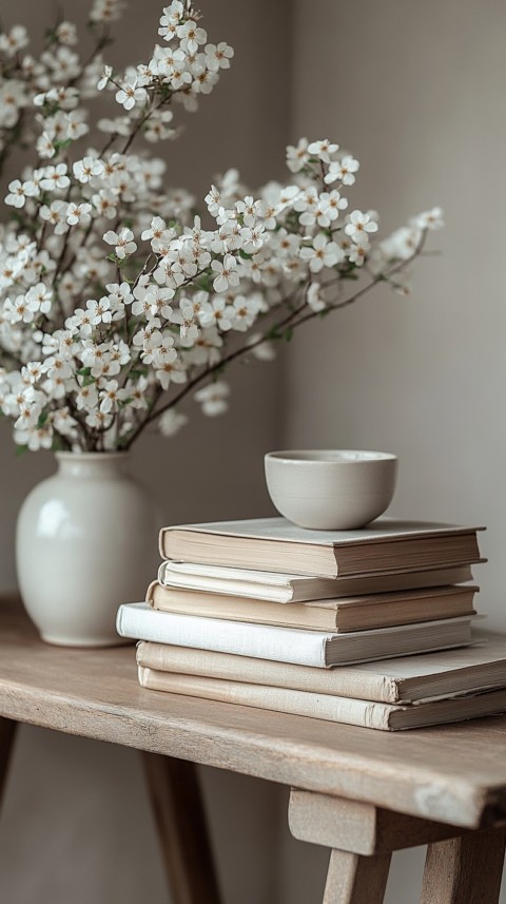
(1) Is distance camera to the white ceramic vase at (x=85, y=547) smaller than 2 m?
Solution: Yes
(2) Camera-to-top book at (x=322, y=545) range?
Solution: ~1.29 m
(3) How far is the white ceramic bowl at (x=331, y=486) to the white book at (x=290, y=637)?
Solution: ~0.12 m
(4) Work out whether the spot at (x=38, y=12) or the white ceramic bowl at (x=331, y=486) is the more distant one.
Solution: The spot at (x=38, y=12)
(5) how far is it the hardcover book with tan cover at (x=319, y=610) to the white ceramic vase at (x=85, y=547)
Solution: ~0.29 m
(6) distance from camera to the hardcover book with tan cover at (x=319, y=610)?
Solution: ~1.28 m
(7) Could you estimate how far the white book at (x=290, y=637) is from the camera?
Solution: ~1.28 m
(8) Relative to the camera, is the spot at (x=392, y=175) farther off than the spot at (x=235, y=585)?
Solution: Yes
